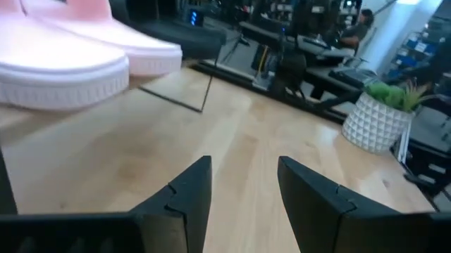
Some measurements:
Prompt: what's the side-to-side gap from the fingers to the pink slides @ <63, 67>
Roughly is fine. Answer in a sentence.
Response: It's 10 centimetres left.

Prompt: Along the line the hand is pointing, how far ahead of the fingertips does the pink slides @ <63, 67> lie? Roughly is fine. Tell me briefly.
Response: Around 3 centimetres forward.

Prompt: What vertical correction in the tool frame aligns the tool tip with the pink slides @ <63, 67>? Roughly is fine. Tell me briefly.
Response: About 4 centimetres up.

